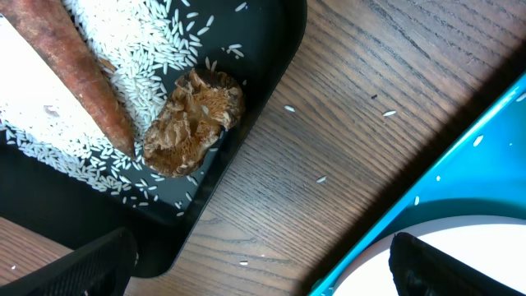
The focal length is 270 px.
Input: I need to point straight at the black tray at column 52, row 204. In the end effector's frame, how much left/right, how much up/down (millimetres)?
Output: Go 136 millimetres left and 35 millimetres down.
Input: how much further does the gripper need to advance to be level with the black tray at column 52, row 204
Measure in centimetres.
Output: The black tray at column 52, row 204 is 6.6 centimetres ahead.
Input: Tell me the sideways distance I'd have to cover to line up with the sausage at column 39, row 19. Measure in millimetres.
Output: Roughly 105 millimetres left.
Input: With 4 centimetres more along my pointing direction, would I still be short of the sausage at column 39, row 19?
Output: yes
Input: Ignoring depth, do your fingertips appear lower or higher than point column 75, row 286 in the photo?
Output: In the photo, the fingertips appear higher than point column 75, row 286.
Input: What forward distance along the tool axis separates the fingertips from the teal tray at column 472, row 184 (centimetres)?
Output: 6.2 centimetres.
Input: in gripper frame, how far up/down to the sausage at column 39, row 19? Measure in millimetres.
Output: Move the gripper 72 millimetres up.
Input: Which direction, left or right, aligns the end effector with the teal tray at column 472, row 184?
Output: Right, judging by the image.
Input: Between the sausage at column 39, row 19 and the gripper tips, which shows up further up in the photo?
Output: In the photo, the sausage at column 39, row 19 appears further up.
